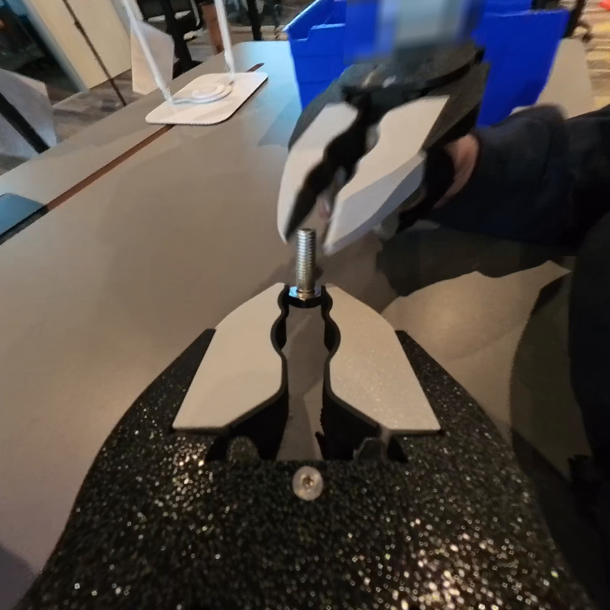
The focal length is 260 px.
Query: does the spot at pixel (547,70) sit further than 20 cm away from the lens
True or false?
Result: true
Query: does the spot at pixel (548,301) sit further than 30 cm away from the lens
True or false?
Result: false
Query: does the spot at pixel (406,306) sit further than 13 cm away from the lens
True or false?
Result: true
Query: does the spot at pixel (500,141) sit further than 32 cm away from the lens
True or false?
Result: false
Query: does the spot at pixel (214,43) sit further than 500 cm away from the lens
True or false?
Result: false
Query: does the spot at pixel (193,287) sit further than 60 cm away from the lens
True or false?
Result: false
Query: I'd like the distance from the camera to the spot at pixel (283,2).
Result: Relative to the camera, the spot at pixel (283,2) sits at a depth of 377.1 cm.
